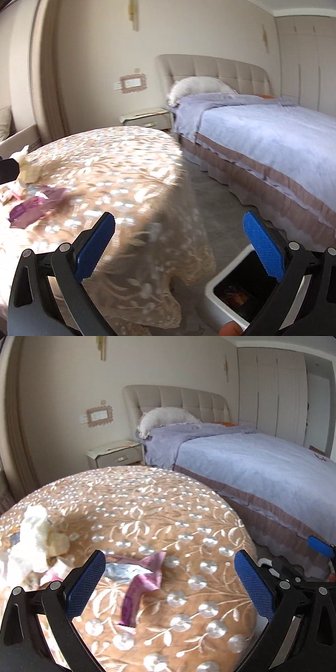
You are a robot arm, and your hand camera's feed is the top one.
1. Okay, the bin @ column 220, row 282 versus the spot at column 73, row 210: which one's closer to the camera? Reply in plain English.
That's the spot at column 73, row 210.
2. Estimate the true distance between the bin @ column 220, row 282 and the spot at column 299, row 198. In m, please. Roughly is fine. Reply in plain English.
About 0.47m apart.
3. Which is the more faraway one, the spot at column 250, row 229 or the spot at column 211, row 288? Reply in plain English.
That would be the spot at column 211, row 288.
